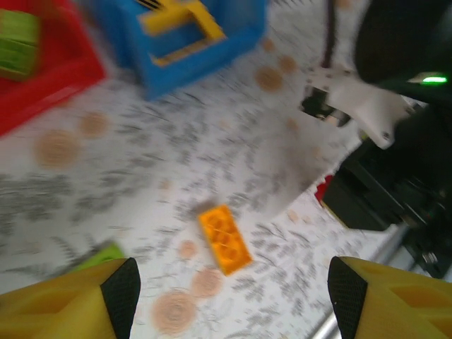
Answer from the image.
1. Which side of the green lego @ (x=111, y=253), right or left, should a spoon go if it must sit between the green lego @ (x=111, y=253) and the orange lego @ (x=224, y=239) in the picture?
right
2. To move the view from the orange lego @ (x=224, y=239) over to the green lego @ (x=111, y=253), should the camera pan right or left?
left
